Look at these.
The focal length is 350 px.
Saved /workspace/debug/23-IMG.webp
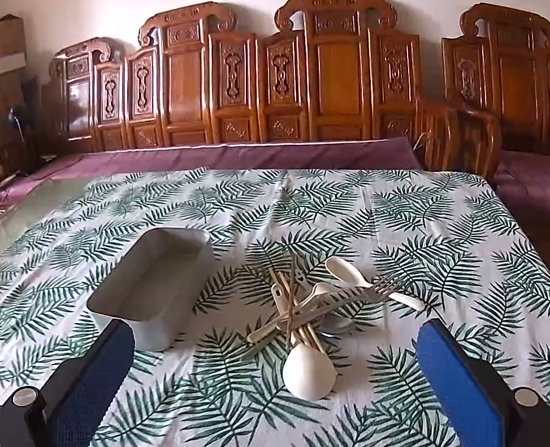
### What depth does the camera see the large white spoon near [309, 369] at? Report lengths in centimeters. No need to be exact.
33

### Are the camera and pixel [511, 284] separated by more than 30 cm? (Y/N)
Y

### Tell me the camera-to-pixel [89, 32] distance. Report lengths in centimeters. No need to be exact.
153

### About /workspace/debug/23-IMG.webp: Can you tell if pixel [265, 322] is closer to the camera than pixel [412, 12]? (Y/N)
Y

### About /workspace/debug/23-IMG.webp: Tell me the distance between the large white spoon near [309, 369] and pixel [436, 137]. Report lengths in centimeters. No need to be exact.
89

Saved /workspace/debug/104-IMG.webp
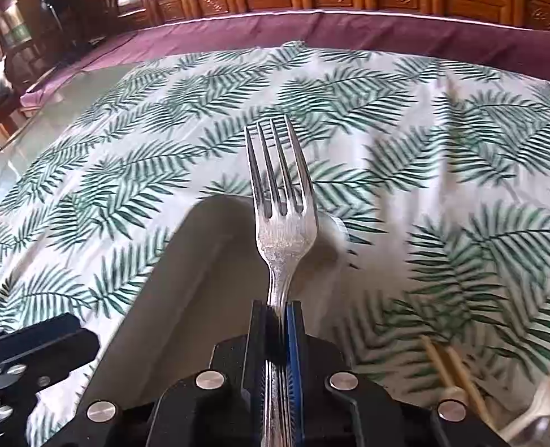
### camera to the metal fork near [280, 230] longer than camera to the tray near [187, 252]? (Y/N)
N

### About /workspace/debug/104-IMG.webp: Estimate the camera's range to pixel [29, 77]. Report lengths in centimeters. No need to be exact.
123

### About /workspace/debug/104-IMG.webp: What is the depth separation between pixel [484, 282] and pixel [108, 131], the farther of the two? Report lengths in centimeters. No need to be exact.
26

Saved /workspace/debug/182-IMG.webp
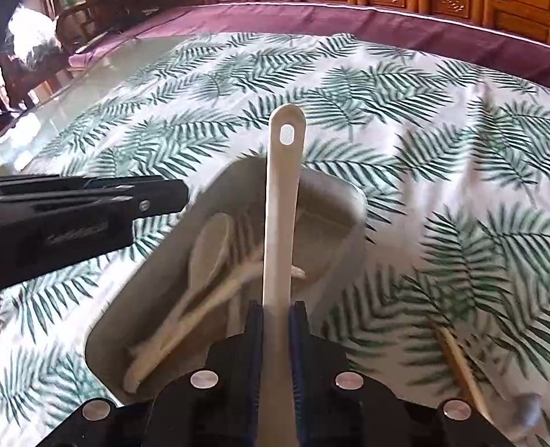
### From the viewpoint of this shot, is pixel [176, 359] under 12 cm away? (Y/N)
N

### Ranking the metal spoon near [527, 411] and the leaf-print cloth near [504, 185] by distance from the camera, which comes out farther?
leaf-print cloth

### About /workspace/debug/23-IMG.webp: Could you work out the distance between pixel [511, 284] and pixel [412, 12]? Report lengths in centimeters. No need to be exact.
128

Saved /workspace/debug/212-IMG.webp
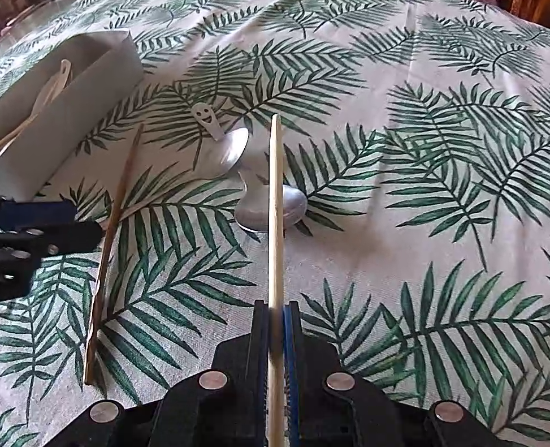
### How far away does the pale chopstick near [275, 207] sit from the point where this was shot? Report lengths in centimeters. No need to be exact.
14

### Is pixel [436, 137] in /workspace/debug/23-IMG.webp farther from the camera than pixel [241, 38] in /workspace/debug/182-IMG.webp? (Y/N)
Y

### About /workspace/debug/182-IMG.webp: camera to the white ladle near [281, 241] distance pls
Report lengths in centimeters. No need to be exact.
13

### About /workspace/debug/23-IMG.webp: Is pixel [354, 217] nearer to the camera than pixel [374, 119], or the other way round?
pixel [354, 217]

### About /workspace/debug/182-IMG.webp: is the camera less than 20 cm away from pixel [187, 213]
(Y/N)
N

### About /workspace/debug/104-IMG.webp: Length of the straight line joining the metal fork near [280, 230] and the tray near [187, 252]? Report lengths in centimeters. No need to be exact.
14

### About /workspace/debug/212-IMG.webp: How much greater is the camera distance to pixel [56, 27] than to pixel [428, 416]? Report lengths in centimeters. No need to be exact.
47

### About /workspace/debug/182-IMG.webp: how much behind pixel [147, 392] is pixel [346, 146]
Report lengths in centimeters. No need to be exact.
13

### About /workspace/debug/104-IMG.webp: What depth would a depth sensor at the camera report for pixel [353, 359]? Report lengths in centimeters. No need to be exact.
22

